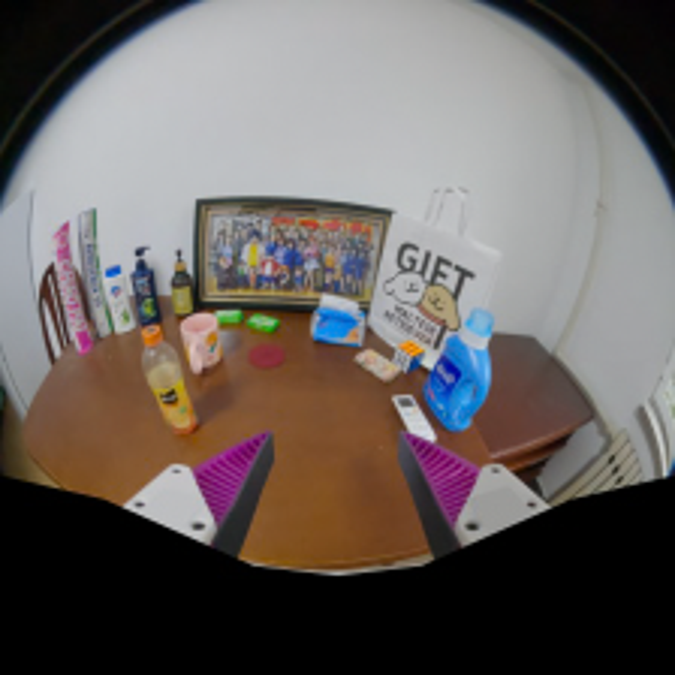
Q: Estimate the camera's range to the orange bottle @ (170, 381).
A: about 33.1 centimeters
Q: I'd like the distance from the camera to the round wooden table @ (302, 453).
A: about 42.1 centimeters
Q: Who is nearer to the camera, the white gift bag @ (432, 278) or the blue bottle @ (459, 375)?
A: the blue bottle
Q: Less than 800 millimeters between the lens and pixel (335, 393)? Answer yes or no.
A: yes
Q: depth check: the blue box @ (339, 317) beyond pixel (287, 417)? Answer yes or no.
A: yes
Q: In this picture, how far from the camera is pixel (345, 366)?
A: about 64.8 centimeters
